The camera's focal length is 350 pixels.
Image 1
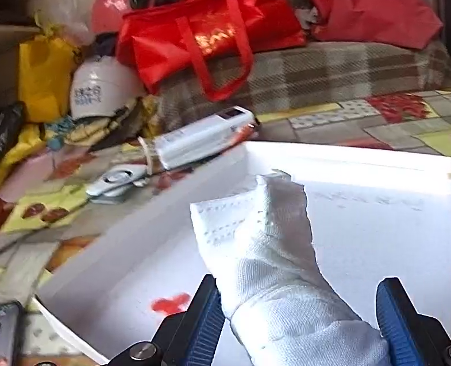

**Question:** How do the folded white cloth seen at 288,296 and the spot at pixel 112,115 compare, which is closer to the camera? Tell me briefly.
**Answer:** The folded white cloth seen at 288,296.

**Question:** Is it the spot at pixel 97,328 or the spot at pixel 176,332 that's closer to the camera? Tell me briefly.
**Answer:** The closer one is the spot at pixel 176,332.

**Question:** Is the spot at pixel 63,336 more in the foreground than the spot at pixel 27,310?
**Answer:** Yes

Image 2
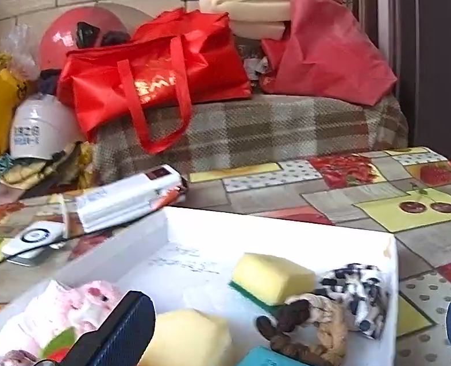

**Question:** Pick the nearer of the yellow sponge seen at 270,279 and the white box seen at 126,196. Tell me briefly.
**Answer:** Should be the yellow sponge.

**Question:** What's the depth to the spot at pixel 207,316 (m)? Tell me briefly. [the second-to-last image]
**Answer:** Estimated at 0.100 metres.

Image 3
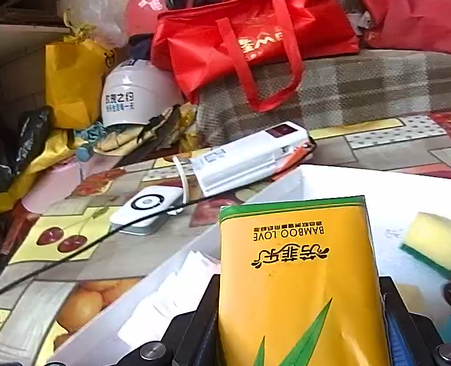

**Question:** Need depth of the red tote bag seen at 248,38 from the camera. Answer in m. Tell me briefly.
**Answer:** 0.647 metres from the camera.

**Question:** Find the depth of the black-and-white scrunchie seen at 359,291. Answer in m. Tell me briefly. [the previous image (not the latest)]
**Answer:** The depth is 0.224 metres.

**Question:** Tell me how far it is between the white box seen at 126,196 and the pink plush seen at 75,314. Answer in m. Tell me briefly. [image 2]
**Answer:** 0.270 metres

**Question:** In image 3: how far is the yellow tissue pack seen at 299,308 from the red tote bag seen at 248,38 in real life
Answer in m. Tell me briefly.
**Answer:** Best guess: 0.640 metres.

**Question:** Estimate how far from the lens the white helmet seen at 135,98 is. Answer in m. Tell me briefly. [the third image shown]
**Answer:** I'd estimate 0.791 metres.

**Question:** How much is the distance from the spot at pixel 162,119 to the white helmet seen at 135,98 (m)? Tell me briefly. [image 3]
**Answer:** My estimate is 0.081 metres.

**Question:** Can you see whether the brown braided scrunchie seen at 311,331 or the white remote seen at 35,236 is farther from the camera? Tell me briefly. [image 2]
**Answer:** It's the white remote.

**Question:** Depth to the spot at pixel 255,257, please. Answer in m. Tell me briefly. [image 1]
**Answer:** 0.106 metres, roughly.

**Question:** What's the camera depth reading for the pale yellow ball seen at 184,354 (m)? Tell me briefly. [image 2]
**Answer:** Maybe 0.174 metres.

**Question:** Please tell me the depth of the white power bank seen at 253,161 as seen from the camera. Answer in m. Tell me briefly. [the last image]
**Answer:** 0.429 metres, roughly.

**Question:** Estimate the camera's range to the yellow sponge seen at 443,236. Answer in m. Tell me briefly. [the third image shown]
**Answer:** I'd estimate 0.187 metres.

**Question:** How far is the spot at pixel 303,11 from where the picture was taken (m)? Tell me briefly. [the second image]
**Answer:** Maybe 0.713 metres.

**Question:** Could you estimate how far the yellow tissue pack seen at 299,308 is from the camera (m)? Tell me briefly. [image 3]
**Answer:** About 0.090 metres.

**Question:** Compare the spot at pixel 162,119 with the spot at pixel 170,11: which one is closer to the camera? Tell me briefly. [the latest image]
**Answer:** It looks like the spot at pixel 170,11 is nearer.

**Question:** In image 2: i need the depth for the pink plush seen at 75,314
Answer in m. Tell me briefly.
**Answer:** The pink plush seen at 75,314 sits about 0.197 metres away.

